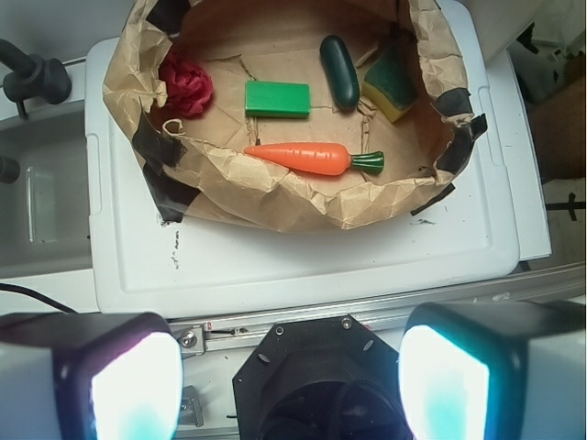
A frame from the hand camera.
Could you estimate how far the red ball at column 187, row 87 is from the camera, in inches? 10.7 in.
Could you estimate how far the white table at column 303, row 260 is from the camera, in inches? 11.0 in.
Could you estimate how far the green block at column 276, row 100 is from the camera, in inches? 11.1 in.
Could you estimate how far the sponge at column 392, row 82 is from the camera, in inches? 10.6 in.
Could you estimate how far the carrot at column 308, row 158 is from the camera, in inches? 10.8 in.
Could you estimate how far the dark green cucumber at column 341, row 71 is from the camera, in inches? 11.1 in.
